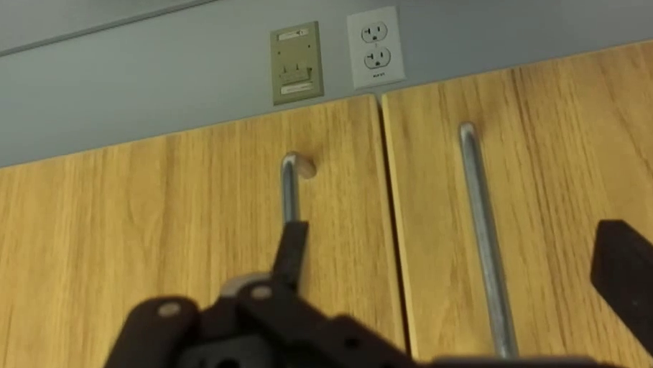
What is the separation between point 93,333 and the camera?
0.270 m

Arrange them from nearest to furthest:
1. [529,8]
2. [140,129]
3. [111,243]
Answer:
[111,243] < [529,8] < [140,129]

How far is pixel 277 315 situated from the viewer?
10.8 cm

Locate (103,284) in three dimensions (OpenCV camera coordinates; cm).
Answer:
(-11.4, 5.2, 27.6)

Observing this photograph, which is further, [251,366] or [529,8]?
[529,8]

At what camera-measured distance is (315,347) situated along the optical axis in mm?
91

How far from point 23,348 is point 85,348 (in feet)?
0.127

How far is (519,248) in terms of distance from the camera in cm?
22.2

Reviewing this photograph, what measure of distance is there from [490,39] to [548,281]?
0.482 metres

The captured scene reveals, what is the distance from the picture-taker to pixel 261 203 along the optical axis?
0.858 ft

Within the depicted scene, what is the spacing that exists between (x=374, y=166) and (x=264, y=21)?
0.548 m

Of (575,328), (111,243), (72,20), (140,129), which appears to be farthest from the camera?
(72,20)

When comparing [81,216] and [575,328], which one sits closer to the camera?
[575,328]

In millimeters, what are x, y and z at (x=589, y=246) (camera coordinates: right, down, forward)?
(108, 26, 213)

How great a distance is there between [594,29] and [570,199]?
466 mm

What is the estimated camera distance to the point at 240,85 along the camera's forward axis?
2.382 ft

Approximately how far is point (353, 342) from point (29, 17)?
3.218ft

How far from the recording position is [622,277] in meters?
0.140

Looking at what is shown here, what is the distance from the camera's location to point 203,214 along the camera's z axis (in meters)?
0.270

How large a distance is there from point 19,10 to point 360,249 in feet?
2.946

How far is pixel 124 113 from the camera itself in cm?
77.6

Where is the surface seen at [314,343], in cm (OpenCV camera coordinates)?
(-0.2, 2.7, 9.2)
